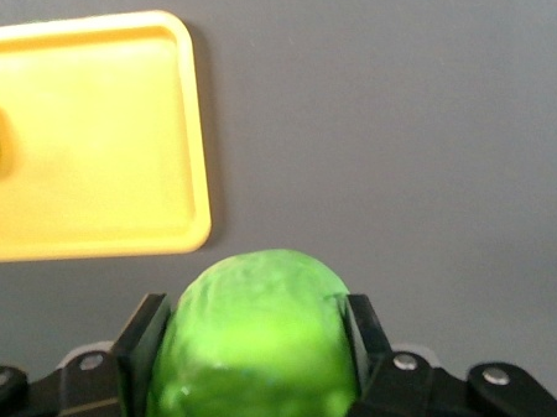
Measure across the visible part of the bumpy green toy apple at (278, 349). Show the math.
Physical span ≈ 5.4 cm
Opposite edges: (160, 349), (349, 349)
Apparent span = 349 - 160 = 189 px
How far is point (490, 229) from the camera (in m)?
0.54
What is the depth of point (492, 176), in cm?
53.1
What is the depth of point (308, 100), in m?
0.54
